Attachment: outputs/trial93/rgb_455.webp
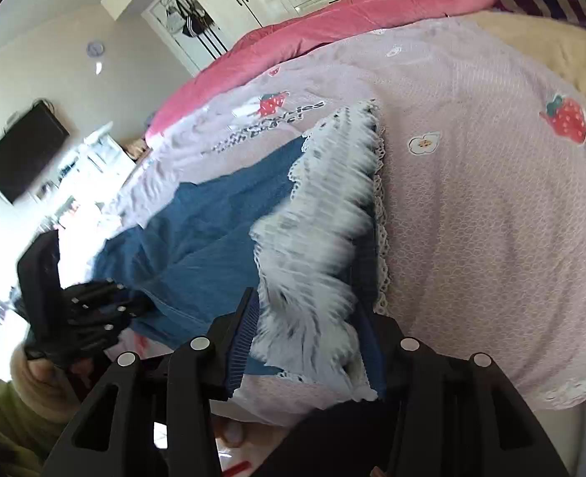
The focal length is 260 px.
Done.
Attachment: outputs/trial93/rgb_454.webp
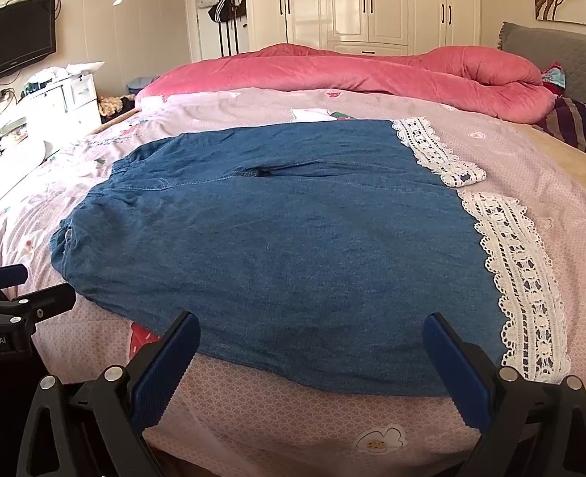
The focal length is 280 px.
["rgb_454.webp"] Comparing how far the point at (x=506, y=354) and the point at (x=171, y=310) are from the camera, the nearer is the point at (x=506, y=354).
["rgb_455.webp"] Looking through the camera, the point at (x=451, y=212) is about 13.1 cm away.
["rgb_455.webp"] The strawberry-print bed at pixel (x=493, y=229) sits 11.1 cm from the camera.
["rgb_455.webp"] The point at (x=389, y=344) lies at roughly 7.8 cm from the camera.
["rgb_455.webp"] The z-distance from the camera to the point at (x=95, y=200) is 139.8 cm.
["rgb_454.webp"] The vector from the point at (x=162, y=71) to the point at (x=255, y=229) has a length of 317.9 cm.
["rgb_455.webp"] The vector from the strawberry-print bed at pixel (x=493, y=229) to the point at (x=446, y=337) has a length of 6.6 cm.
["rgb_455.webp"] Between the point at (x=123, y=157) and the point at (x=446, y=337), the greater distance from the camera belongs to the point at (x=123, y=157).
